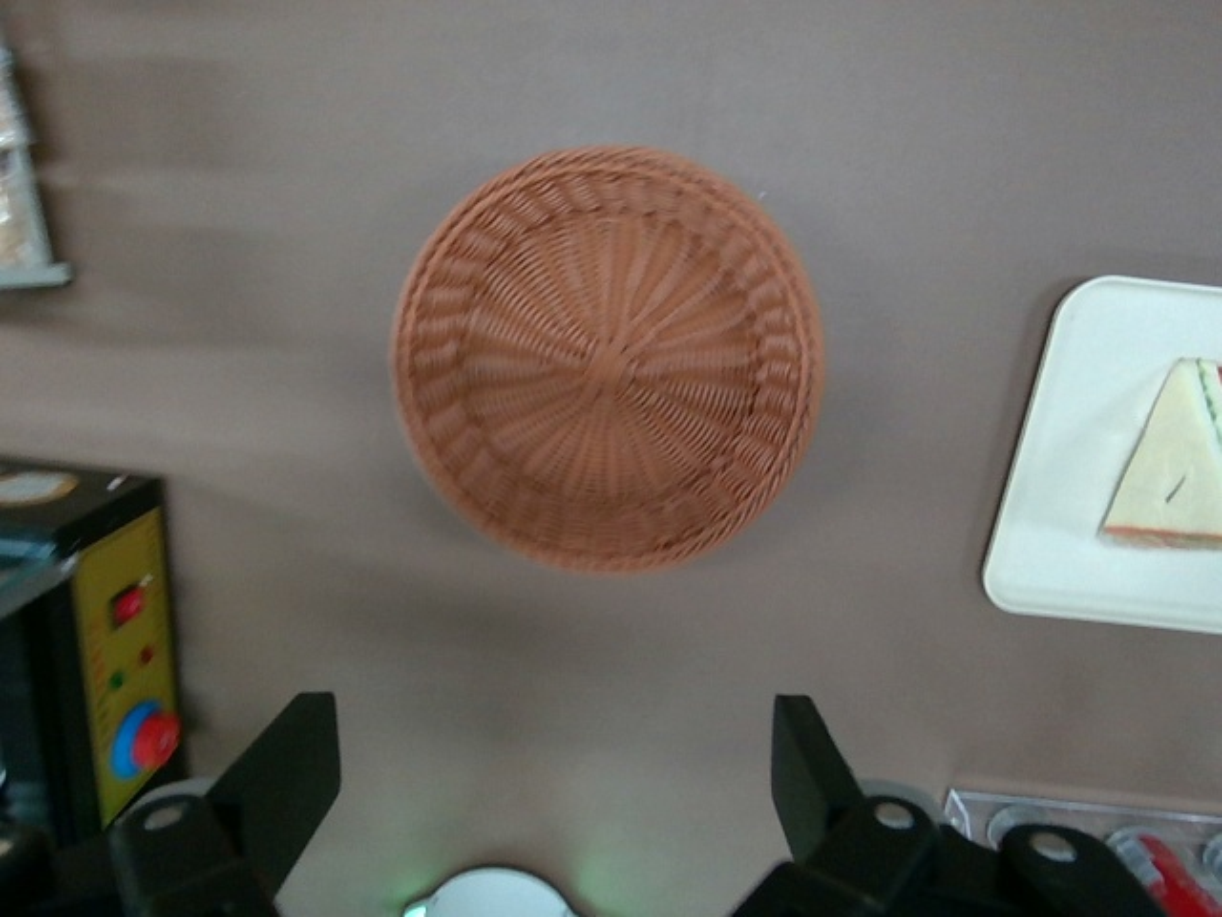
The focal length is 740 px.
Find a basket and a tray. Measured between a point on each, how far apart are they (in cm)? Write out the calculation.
Basket: at (606, 360), depth ≈ 54.7 cm
Tray: at (1068, 480), depth ≈ 57.1 cm
Difference across the image ≈ 36.9 cm
Depth difference = 57.1 − 54.7 = 2.4 cm
Straight-line distance = √(difference across the image² + depth difference²) = √(36.9² + 2.4²) = 37.0 cm
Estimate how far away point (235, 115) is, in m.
0.515
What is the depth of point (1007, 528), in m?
0.584
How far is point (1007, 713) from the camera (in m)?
0.639
